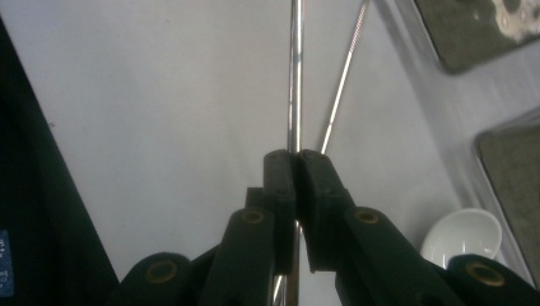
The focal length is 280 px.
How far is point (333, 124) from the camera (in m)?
0.177
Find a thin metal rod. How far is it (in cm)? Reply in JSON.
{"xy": [326, 138], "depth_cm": 17.6}
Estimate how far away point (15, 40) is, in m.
0.167
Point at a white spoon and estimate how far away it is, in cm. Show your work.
Location: (465, 232)
Endpoints: (423, 245), (501, 228)
Apparent span = √((501 − 423)² + (245 − 228)²) = 80 px
True span ≈ 4.4 cm
Distance from the camera = focal length × true span / apparent span = 280 × 4.4 / 80 = 15.4 cm
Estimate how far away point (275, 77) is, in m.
0.176
